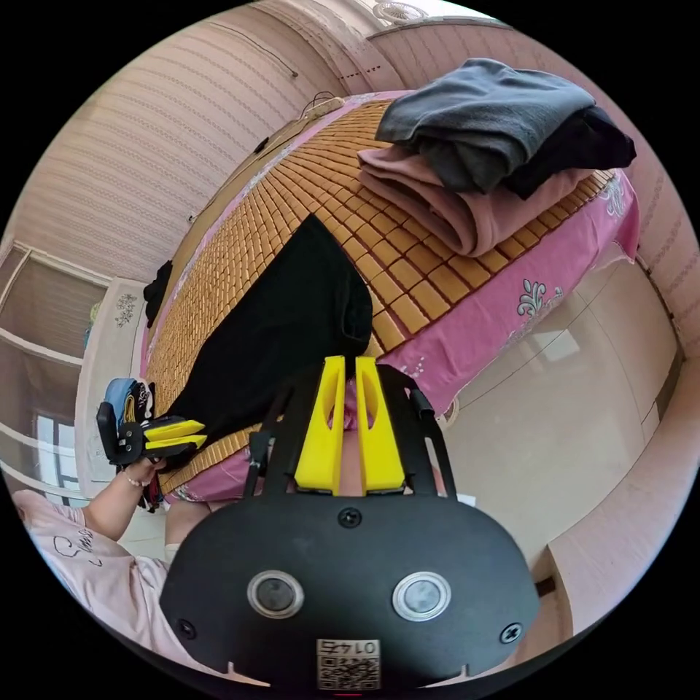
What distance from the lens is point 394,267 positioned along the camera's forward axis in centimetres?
17.5

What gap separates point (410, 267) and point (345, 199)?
0.16 m

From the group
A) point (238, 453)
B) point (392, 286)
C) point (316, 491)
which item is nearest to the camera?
point (316, 491)

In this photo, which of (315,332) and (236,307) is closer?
(315,332)

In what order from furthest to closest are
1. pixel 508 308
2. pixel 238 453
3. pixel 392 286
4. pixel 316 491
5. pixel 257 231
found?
pixel 257 231
pixel 238 453
pixel 392 286
pixel 508 308
pixel 316 491

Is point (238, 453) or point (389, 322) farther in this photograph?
point (238, 453)

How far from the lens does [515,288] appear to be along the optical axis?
0.411ft

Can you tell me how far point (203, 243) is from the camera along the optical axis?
0.62 m

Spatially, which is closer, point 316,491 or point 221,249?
point 316,491

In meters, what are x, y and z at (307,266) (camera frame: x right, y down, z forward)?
(-0.053, -0.110, 0.230)

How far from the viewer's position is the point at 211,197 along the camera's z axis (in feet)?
3.09

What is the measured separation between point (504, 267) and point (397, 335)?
0.10m

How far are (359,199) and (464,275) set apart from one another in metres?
0.18

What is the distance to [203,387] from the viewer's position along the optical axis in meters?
0.31

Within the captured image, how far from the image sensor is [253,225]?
36.9cm

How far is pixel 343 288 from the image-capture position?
0.621 feet

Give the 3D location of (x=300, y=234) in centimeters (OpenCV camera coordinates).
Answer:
(-7.2, -17.2, 25.1)

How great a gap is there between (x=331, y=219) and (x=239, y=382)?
0.25m

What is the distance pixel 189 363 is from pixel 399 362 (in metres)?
0.49

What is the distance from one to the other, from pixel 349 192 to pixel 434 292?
0.20 metres

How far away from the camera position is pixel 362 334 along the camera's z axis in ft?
0.56

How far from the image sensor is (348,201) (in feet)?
0.74

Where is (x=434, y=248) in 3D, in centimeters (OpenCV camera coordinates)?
(7.4, -9.6, 15.6)
